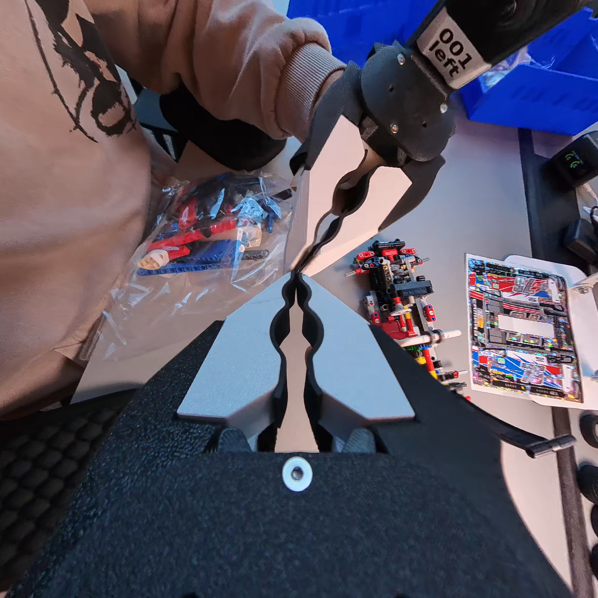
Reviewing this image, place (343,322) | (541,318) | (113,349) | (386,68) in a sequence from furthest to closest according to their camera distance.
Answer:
(541,318), (113,349), (386,68), (343,322)

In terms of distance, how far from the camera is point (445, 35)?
0.447 ft

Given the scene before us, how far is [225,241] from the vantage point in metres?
0.311

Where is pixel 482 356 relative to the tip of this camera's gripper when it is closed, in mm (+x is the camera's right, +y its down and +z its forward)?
(256, 94, 197)

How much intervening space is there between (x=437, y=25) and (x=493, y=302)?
359 mm

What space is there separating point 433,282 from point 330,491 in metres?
0.381

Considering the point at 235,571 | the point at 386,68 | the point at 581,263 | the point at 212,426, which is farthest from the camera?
the point at 581,263

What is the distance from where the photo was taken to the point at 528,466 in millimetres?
317

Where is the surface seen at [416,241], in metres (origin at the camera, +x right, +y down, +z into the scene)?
(0.181, -0.089, 0.387)

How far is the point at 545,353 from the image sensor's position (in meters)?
0.358

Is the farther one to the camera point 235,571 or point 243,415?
point 243,415

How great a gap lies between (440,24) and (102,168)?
313 mm

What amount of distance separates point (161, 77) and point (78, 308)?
296mm

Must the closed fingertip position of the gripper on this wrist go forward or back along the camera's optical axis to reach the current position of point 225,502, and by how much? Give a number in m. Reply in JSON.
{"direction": "back", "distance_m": 0.107}

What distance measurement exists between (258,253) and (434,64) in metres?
0.242

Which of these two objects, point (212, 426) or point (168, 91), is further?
point (168, 91)

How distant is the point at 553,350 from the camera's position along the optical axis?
0.361 metres

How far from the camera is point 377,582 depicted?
38 millimetres

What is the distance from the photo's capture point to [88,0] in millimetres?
243

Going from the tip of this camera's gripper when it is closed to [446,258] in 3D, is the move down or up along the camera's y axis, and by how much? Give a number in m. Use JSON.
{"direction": "up", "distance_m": 0.048}

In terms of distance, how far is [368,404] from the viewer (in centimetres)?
6.7

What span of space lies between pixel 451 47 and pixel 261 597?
22.9 centimetres

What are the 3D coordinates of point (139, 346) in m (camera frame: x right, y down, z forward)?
(-0.176, 0.052, 0.277)

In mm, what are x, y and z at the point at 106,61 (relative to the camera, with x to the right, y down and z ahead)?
(-198, -245, 258)

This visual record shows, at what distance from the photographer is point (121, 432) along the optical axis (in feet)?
0.197

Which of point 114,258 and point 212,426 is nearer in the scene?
point 212,426

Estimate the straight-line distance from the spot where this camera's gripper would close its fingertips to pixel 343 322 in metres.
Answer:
0.064
